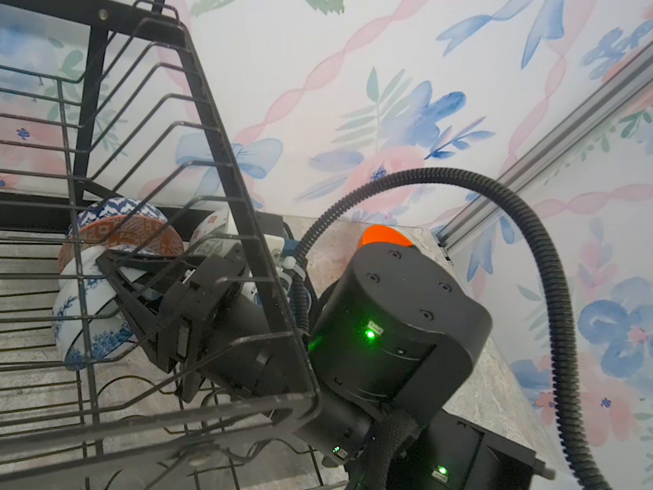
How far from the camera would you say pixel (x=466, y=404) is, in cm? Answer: Approx. 61.9 cm
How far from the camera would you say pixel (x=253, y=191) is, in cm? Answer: Approx. 60.2 cm
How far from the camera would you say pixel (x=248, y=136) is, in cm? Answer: Approx. 52.4 cm
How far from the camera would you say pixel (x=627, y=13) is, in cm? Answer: Approx. 64.5 cm
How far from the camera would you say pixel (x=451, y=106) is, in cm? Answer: Approx. 64.3 cm
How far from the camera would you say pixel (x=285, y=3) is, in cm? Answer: Approx. 42.9 cm
